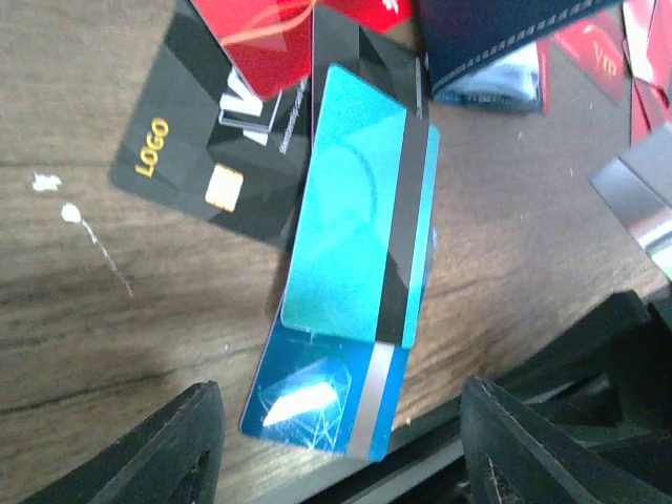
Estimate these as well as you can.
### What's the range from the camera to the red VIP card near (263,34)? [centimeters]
12.3 cm

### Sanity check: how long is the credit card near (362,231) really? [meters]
0.085 m

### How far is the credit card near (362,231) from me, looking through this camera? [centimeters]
13.7 cm

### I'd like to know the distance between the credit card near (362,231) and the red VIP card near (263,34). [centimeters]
6.8 cm

